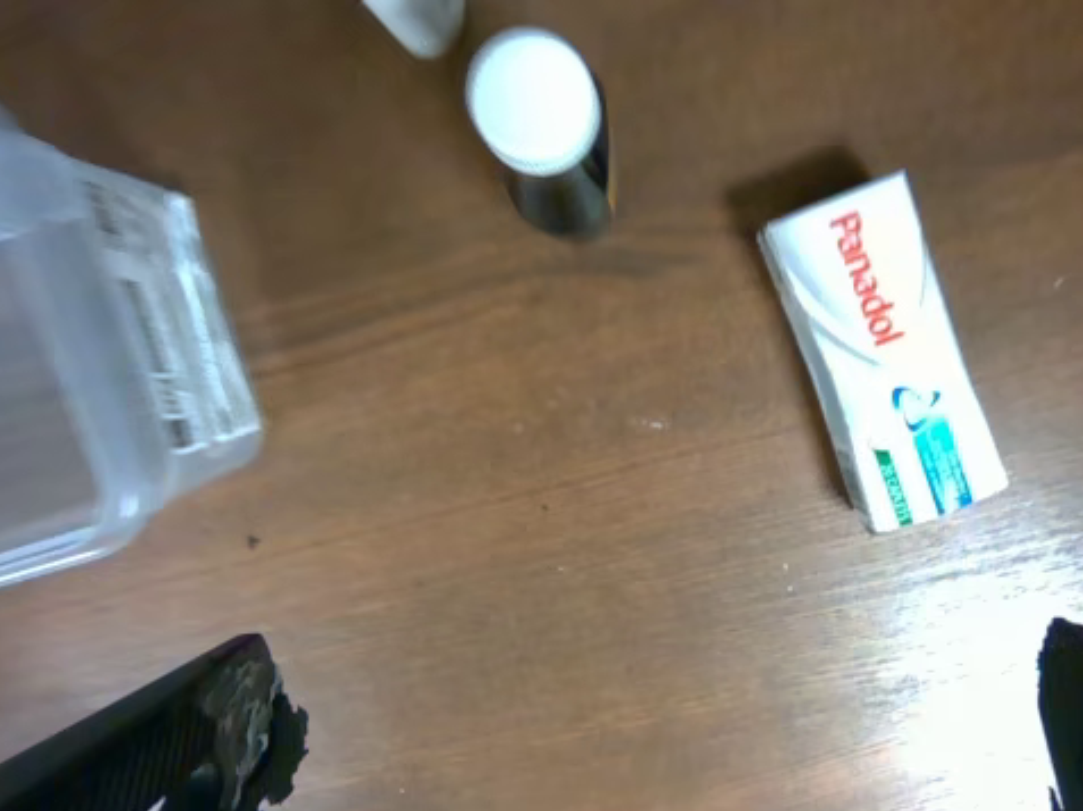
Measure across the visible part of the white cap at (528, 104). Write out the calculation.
True size ≈ 3.0 cm
Edges: (477, 130), (589, 74)
Size in the image = √((589 − 477)² + (130 − 74)²) = 125 px
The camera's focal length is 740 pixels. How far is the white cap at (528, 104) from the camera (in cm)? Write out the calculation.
Depth = focal length × true size ÷ size in the image = 740 × 3.0 ÷ 125 = 17.8 cm
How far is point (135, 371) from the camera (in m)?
0.221
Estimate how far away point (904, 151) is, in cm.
28.1
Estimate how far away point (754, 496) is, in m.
0.301
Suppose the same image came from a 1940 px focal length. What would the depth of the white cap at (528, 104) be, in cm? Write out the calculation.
Depth = focal length × true size ÷ size in the image = 1940 × 3.0 ÷ 125 = 46.6 cm
